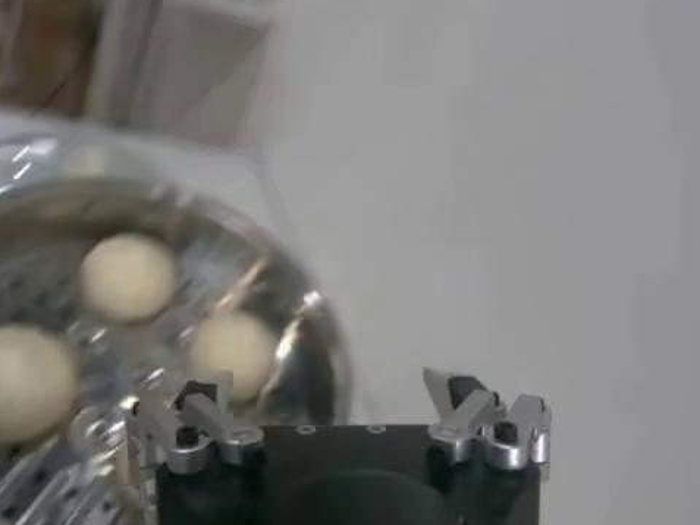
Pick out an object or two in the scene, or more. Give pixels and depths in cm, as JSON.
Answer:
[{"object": "pot", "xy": [115, 329], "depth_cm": 37.5}]

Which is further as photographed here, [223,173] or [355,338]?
[223,173]

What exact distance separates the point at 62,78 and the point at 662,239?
199.6 cm

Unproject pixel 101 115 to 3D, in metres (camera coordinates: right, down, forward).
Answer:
(-0.768, -0.457, 1.435)

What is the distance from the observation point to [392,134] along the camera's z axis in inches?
26.32

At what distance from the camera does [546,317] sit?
0.496 meters

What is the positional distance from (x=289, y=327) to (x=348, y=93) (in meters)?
0.452

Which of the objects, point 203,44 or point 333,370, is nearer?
point 333,370

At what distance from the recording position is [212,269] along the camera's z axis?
1.465ft

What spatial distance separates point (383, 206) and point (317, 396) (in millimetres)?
359

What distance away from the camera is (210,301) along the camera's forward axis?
1.420 ft

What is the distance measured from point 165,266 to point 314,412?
0.579 feet

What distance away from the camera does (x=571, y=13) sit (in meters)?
0.483

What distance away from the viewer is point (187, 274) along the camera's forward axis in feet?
1.425

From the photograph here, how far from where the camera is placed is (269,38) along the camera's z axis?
0.927 m

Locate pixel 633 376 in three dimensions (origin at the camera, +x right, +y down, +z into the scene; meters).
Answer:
(0.243, 0.098, 0.435)

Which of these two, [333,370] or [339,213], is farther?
[339,213]

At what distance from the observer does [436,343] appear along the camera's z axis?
1.976 feet
